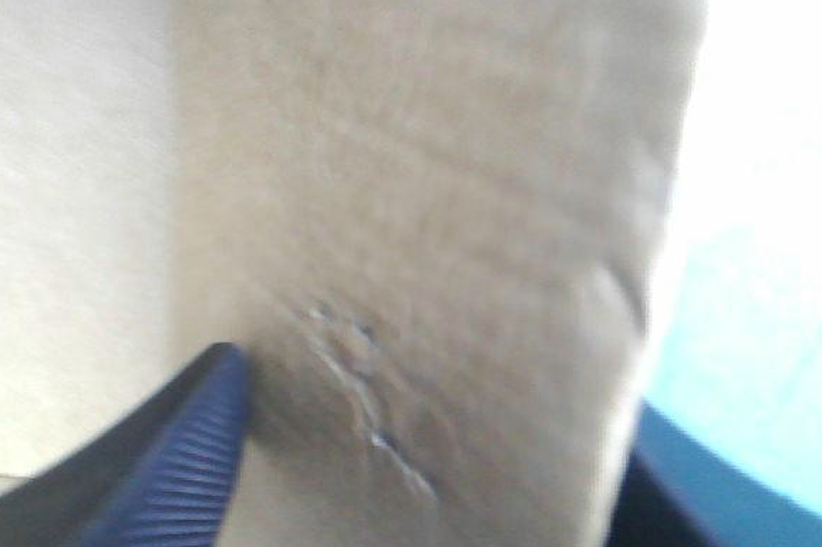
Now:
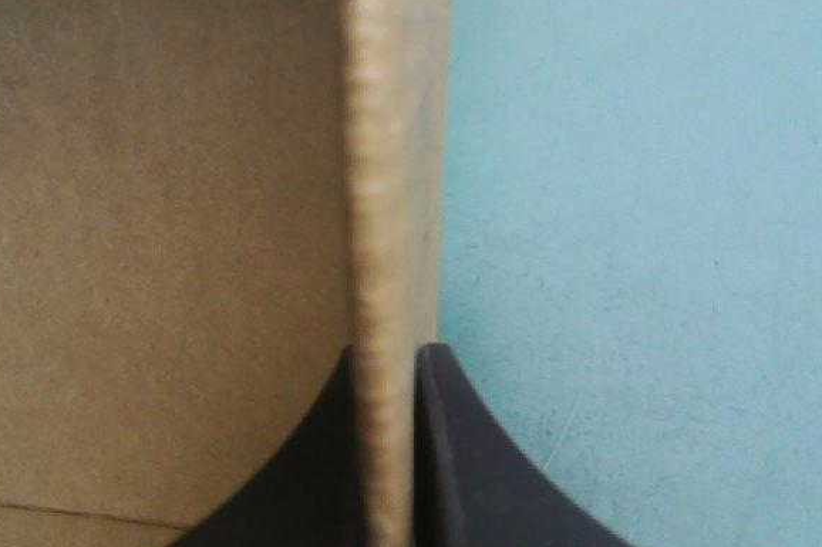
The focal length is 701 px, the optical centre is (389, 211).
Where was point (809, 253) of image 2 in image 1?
out of view
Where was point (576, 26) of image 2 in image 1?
out of view
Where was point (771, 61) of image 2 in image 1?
out of view
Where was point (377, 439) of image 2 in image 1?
moved
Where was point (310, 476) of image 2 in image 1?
on the gripper
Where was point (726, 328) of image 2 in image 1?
out of view
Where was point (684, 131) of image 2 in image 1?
out of view
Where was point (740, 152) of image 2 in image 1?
out of view
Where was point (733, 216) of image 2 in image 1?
out of view
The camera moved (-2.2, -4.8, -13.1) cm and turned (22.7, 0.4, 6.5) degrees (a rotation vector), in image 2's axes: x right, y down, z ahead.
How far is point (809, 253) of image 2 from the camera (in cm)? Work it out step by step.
Match in image 1: out of view, so can't triangulate
Depth by eye ≈ 34.7 cm
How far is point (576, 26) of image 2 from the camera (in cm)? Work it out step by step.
Match in image 1: out of view, so can't triangulate
Depth by eye ≈ 41.4 cm
